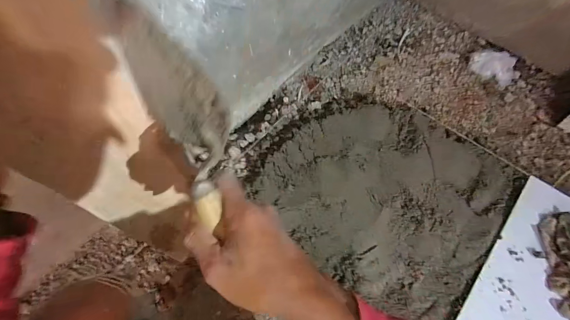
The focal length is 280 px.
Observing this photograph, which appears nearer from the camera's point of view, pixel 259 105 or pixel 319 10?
pixel 319 10

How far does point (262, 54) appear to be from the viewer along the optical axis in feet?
2.401

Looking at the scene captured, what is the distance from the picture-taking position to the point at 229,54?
0.637 meters

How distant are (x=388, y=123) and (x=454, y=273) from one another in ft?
1.434

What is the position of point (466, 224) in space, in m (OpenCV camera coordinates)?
(0.447, 0.159, 0.684)

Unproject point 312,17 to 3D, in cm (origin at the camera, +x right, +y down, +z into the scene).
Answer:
(8.1, -42.0, 81.7)

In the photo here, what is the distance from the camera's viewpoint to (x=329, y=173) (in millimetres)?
729

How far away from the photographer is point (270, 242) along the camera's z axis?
0.748 ft

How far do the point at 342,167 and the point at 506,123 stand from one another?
0.604 metres

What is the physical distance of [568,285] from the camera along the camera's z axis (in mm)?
585

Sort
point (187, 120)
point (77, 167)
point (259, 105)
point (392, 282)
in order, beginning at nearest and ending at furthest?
point (187, 120) < point (77, 167) < point (392, 282) < point (259, 105)

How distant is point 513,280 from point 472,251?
9.0 cm

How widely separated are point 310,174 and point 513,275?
500mm

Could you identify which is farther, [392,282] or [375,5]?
[375,5]

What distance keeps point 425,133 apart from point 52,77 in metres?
0.834

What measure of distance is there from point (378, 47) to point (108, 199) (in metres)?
0.992

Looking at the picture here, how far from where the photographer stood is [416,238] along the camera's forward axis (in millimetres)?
666

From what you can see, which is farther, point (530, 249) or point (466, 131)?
point (466, 131)

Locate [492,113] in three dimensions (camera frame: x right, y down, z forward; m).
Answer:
(0.672, -0.151, 0.900)

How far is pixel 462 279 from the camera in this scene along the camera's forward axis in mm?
620

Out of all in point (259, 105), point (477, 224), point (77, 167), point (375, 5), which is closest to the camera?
point (77, 167)

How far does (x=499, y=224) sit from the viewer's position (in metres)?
0.691

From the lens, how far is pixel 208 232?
0.234 meters
